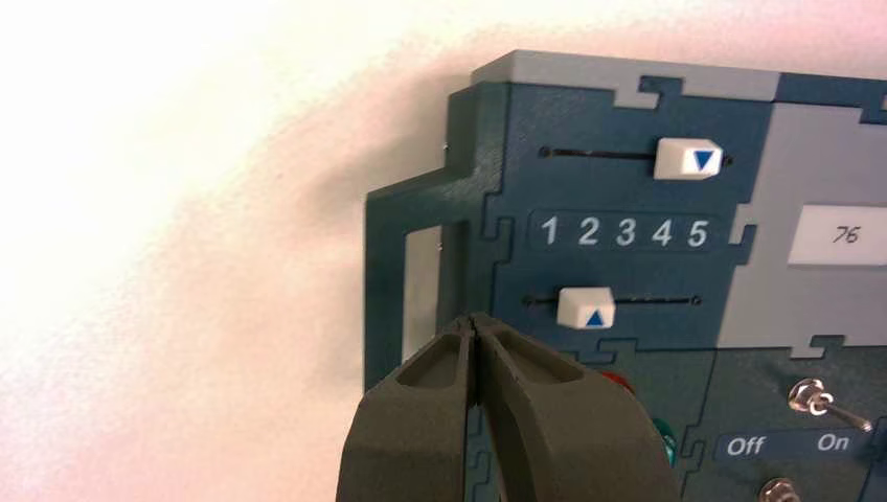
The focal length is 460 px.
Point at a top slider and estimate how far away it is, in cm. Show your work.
Pixel: (686, 159)
Opposite edges: (688, 138), (688, 180)
Apparent span = 180 − 138 = 42 px
Real span ≈ 1.4 cm
Distance from the camera = focal length × real span ÷ apparent span = 460 × 1.4 ÷ 42 = 15.3 cm
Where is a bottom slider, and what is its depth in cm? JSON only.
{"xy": [586, 309], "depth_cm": 16.2}
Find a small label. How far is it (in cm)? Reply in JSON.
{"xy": [843, 235], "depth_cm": 18.5}
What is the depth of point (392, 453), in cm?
7.0
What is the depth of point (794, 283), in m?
0.188
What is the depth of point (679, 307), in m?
0.182
